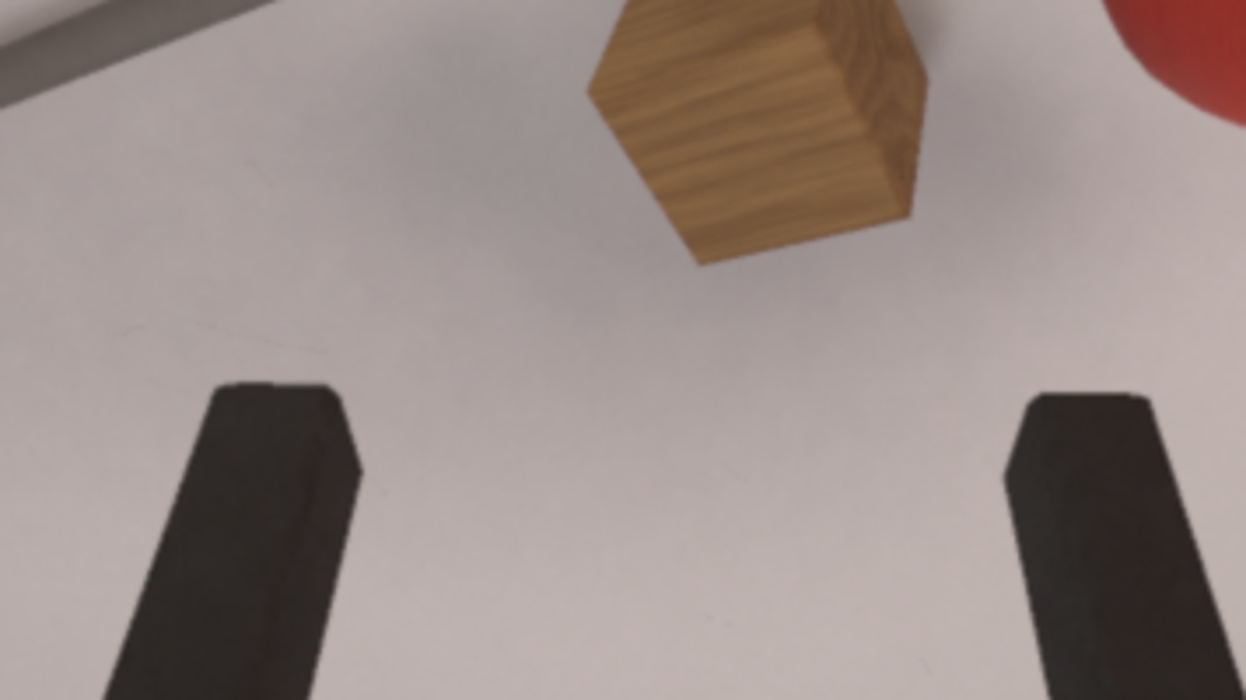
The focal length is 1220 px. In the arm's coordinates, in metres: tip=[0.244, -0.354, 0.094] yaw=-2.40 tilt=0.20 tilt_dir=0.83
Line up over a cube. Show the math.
Cube: pixel (768, 85)
Going straight down, the gripper lands at: (766, 123)
Error right in the picture ≈ 0.000 m
Error up in the picture ≈ 0.006 m
Picture right, in the arm's axes = (cos(yaw), sin(yaw)) = (cos(-2.40), sin(-2.40)) = (-0.737, -0.675)
Picture up, in the arm's axes = (-sin(yaw), cos(yaw)) = (0.675, -0.737)
Move = error right × picture right + error up × picture up = 0.000 × (-0.737, -0.675) + 0.006 × (0.675, -0.737) = (0.004, -0.004) m
Target = tip + move = (0.244, -0.354) + (0.004, -0.004) = (0.248, -0.358) m
Distance to move = √(0.004² + (-0.004)²) = 0.006 m
Lined up already (within 0.02 m)? 0.006 < 0.02, so yes
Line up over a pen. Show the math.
Pen: pixel (89, 40)
Going straight down, the gripper lands at: (766, 123)
Error right in the picture ≈ -0.093 m
Error up in the picture ≈ -0.018 m, after correcting for the viewing angle (in raw pixels, the point is above the landing spot)
Picture right, in the arm's axes = (cos(yaw), sin(yaw)) = (cos(-2.40), sin(-2.40)) = (-0.737, -0.675)
Picture up, in the arm's axes = (-sin(yaw), cos(yaw)) = (0.675, -0.737)
Move = error right × picture right + error up × picture up = -0.093 × (-0.737, -0.675) + (-0.018) × (0.675, -0.737) = (0.056, 0.076) m
Target = tip + move = (0.244, -0.354) + (0.056, 0.076) = (0.300, -0.278) m
Distance to move = √(0.056² + 0.076²) = 0.094 m
Lined up already (within 0.02 m)? 0.094 ≥ 0.02, so no
